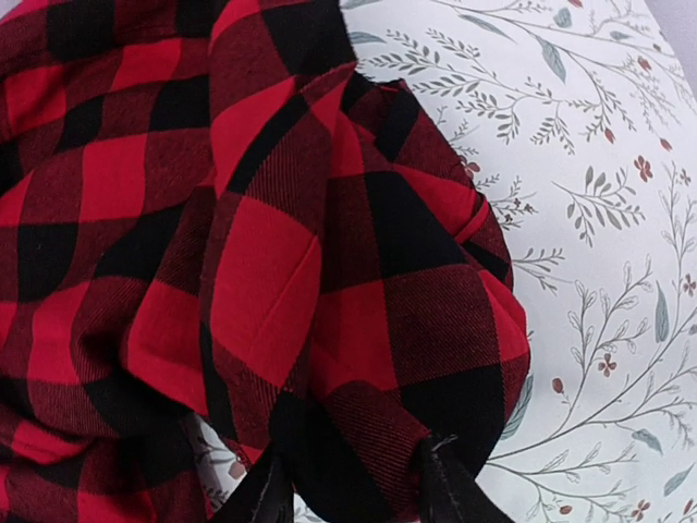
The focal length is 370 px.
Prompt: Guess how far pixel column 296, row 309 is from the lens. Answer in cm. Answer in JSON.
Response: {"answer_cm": 9.1}

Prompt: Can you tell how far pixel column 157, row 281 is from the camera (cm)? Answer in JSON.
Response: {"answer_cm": 10.7}

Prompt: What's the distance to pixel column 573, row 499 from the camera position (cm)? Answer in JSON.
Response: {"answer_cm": 14.1}

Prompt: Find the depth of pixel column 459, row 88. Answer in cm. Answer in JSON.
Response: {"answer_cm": 18.4}

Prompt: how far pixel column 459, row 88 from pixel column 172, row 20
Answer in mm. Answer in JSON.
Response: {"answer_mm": 169}

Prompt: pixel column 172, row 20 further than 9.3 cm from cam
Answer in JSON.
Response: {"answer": true}

